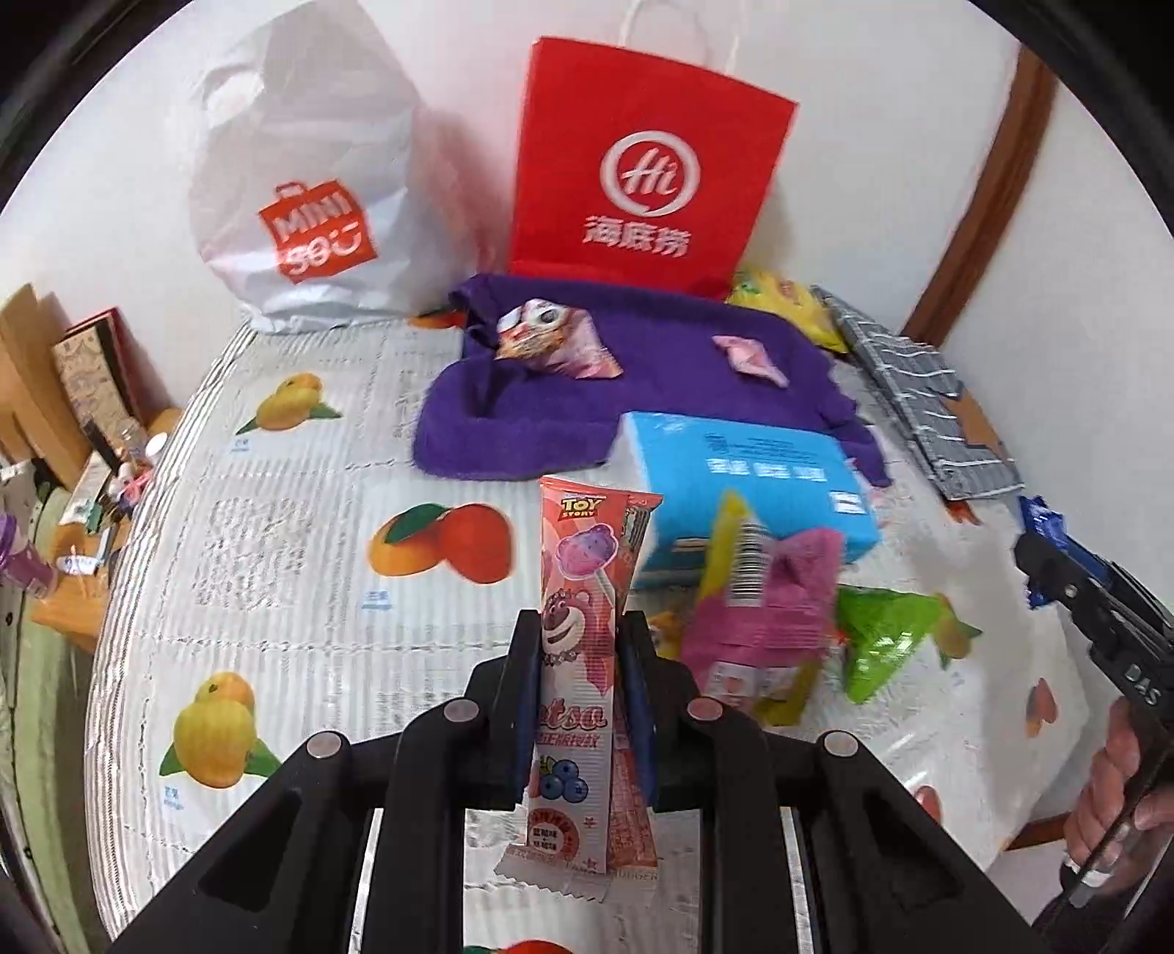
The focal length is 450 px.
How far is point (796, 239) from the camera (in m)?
0.466
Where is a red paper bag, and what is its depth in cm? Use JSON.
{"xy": [646, 160], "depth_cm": 29.5}
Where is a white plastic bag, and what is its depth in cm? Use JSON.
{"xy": [328, 216], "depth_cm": 25.9}
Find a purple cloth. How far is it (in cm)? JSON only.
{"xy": [552, 439], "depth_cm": 26.0}
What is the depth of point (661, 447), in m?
0.229
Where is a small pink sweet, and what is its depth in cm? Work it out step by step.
Pixel: (585, 551)
Edge pixels: (559, 564), (616, 540)
Size in pixels = √((616 - 559)² + (564 - 540)²) = 62 px
Real size ≈ 1.6 cm
Distance from the camera = focal length × real size / size in pixels = 450 × 1.6 / 62 = 11.6 cm
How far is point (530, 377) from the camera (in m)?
0.333
